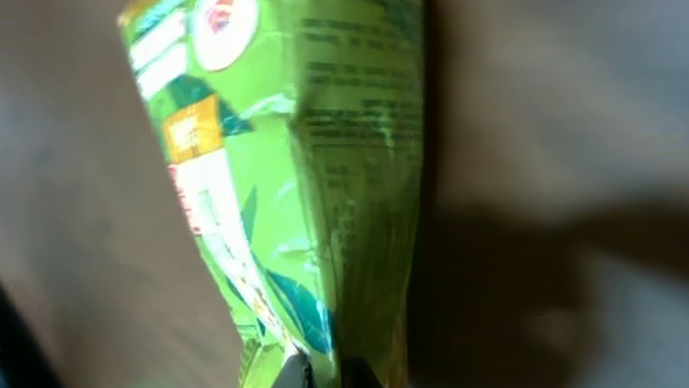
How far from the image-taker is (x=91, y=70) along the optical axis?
20.3 centimetres

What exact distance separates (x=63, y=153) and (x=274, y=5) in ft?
0.667

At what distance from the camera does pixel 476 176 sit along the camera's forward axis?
0.109 meters

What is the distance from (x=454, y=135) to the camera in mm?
110

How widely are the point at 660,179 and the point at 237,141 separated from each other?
0.069m

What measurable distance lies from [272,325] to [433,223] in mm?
44

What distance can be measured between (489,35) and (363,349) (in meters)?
0.060

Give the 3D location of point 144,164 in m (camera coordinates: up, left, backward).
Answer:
(0.011, 0.074, -0.196)

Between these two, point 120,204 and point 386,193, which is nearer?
point 386,193

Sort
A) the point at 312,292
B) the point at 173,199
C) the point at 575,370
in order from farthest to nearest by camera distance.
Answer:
the point at 173,199
the point at 575,370
the point at 312,292

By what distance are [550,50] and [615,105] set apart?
14 millimetres

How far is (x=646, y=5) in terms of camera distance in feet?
0.270

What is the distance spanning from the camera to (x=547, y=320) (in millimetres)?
108

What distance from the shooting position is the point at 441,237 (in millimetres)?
119

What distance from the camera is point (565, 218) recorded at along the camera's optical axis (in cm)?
10.0

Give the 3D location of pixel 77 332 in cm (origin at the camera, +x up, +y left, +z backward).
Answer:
(-8.1, 15.7, -30.9)

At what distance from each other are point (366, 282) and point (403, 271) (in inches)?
0.44

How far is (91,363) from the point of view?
30.6cm

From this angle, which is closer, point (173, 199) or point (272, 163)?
point (272, 163)

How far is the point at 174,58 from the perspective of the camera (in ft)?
0.315

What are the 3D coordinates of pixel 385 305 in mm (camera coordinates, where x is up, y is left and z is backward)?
(-19, -7, -92)

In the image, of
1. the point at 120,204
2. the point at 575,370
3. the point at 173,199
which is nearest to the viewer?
the point at 575,370

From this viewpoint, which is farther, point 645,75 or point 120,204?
point 120,204
